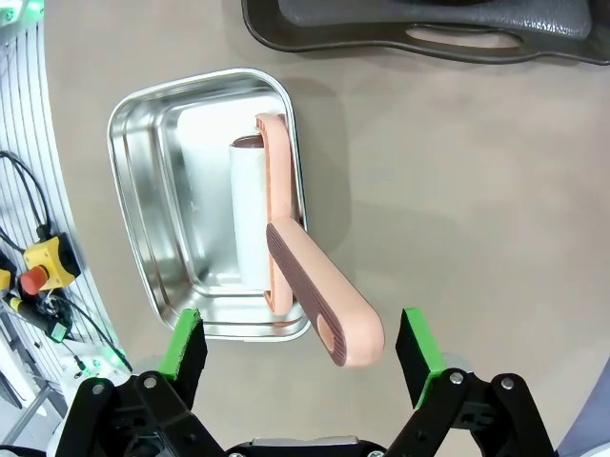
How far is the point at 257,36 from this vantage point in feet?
0.621

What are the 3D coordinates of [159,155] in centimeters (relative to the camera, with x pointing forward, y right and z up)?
(24.9, -11.4, 6.2)

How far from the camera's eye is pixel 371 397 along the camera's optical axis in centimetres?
33.0

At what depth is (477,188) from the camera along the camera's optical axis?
0.777ft

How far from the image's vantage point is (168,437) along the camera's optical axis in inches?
2.67

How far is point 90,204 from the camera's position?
11.16 inches

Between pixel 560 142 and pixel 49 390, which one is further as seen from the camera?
pixel 49 390

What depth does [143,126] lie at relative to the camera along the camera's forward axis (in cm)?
22.6

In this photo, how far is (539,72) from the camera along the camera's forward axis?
0.195 metres

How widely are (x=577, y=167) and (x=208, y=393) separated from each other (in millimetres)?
433

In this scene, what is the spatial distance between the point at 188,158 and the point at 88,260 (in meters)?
0.167

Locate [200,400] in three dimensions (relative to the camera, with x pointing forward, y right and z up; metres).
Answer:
(0.367, -0.126, -0.197)

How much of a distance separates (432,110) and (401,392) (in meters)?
0.270

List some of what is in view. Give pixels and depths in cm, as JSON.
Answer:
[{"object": "small square steel pan", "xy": [143, 124], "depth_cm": 22.4}]

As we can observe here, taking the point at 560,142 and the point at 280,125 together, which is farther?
the point at 560,142

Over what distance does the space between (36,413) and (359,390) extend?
94.1 cm

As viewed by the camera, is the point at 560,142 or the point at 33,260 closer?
the point at 560,142

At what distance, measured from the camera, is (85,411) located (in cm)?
7.4
